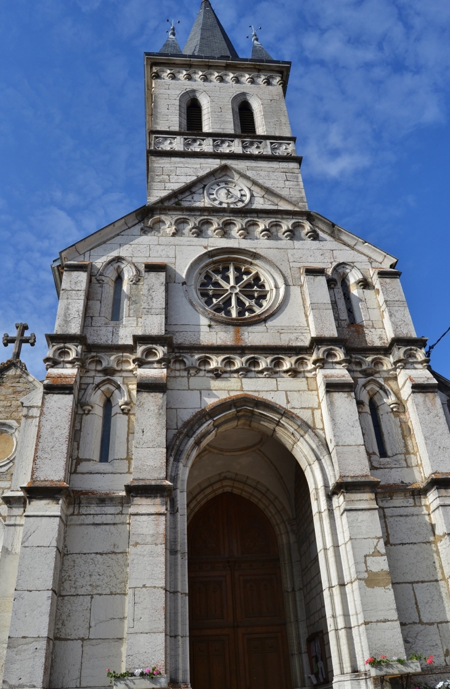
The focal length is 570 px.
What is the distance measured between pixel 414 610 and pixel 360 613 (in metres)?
1.03

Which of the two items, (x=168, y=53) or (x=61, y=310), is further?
(x=168, y=53)

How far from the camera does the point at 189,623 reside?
1176 centimetres

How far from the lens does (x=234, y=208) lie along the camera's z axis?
13.6m

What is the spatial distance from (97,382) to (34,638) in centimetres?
431

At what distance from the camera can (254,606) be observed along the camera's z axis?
39.5ft

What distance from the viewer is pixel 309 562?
36.6ft

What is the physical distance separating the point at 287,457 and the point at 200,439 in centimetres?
330

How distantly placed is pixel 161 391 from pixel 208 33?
1807cm

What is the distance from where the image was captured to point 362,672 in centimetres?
827

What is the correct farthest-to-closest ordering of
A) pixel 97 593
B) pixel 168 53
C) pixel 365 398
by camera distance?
pixel 168 53, pixel 365 398, pixel 97 593

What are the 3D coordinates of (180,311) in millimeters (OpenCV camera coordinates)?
(-915, -669, 11695)

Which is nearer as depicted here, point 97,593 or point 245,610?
point 97,593

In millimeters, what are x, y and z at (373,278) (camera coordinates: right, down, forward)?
(3301, -1468, 12719)

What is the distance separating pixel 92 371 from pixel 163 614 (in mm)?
4509

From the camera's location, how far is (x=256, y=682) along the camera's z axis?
11.3m

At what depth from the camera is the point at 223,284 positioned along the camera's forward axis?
12.5 m

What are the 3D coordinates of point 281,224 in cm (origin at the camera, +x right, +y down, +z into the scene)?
(133, -284, 1349)

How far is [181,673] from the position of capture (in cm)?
820

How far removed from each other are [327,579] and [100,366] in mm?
5462

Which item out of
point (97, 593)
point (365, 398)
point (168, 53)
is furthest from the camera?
point (168, 53)

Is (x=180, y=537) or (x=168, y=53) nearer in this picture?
(x=180, y=537)

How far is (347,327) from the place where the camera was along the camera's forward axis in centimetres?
1197
